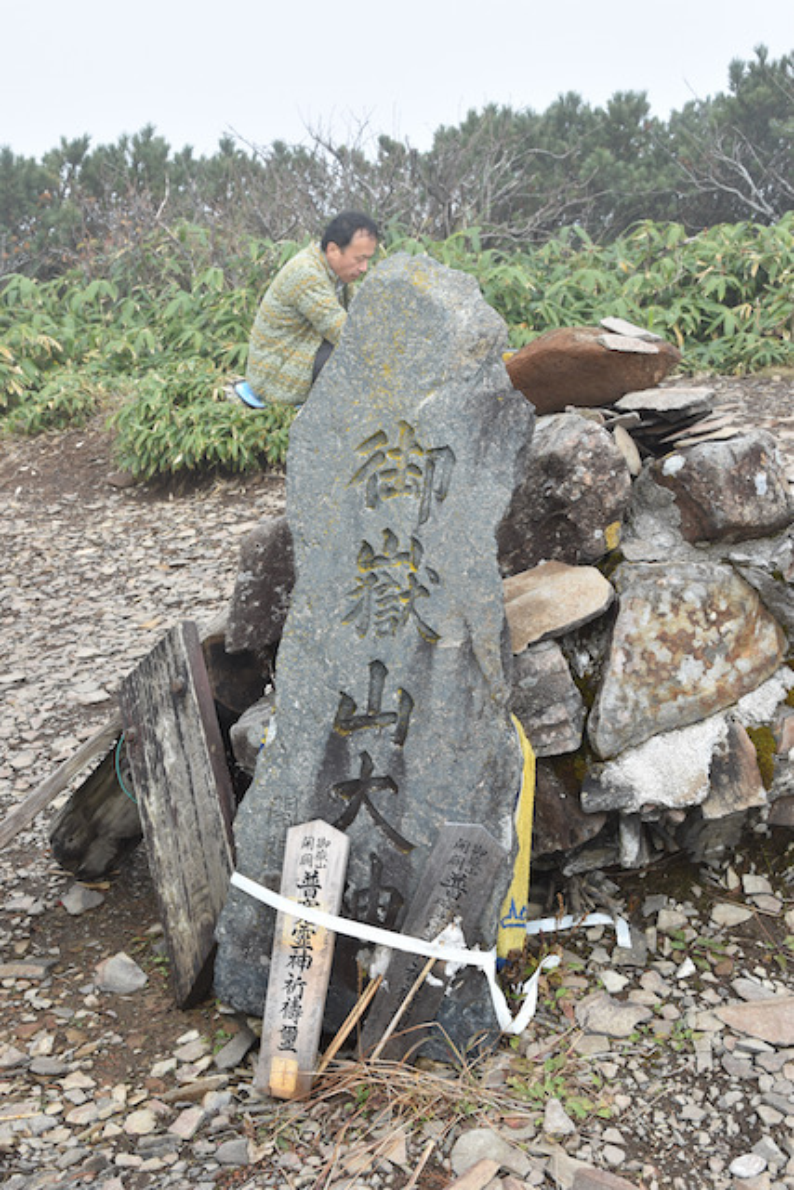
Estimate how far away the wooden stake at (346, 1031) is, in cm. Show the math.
Edges: (381, 974), (316, 1077)
Actual size ≈ 35.2 cm
Apparent size = √((381 − 316)² + (1077 − 974)²) = 122 px
Focal length ≈ 1100 px
Distance from the camera = focal length × actual size ÷ apparent size = 1100 × 35.2 ÷ 122 = 317.4 cm
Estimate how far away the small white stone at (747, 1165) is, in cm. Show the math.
Edges: (729, 1171), (766, 1161)
Actual size ≈ 10.1 cm
Apparent size = √((766 − 729)² + (1171 − 1161)²) = 38 px
Distance from the camera = focal length × actual size ÷ apparent size = 1100 × 10.1 ÷ 38 = 292.4 cm
